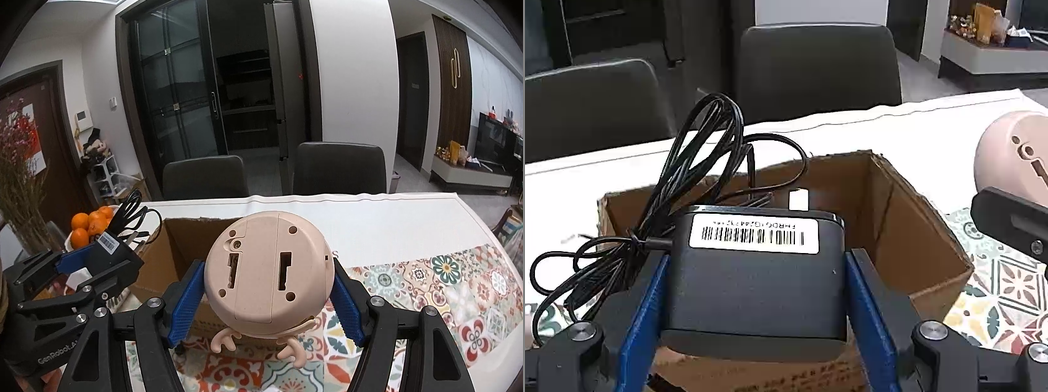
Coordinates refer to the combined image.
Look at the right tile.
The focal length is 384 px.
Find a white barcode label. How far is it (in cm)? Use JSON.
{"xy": [755, 235], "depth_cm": 10.7}
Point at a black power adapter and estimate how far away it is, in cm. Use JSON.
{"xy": [758, 277], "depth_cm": 10.0}
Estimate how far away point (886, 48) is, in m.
0.833
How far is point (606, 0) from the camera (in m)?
2.826
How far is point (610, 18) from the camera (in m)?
2.922
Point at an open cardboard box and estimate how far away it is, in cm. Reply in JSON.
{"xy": [911, 230], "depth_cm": 28.6}
